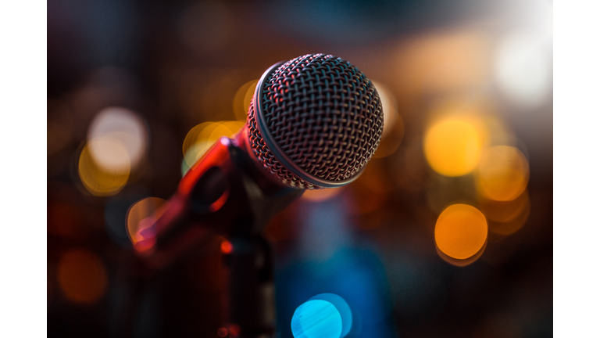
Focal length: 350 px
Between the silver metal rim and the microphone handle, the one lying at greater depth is the microphone handle.
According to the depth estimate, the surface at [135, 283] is 0.186 m from the camera.
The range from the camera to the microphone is 0.123 m.
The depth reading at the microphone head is 0.119 m.
